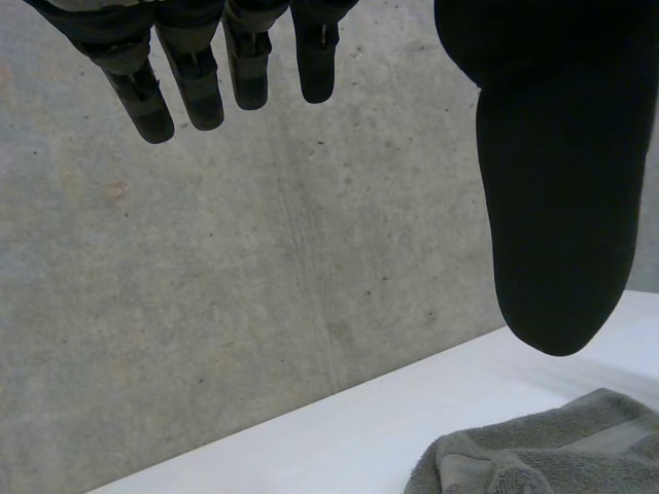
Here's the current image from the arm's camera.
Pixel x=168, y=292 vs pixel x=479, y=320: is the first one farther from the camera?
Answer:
No
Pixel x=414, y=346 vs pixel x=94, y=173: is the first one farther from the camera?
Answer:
Yes
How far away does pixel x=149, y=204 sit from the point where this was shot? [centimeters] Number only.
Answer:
60.2
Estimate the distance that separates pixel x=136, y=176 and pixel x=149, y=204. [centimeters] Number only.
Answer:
4.5
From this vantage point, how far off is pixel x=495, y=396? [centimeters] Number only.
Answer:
57.7
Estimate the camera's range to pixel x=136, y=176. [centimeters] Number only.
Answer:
59.5
